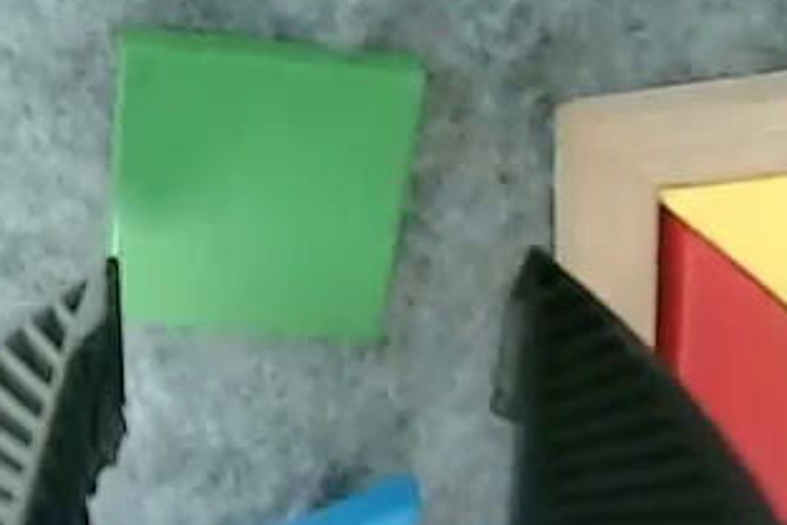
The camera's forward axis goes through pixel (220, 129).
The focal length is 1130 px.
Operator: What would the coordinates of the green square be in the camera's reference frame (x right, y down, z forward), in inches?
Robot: [0.2, 0.0, 5.5]
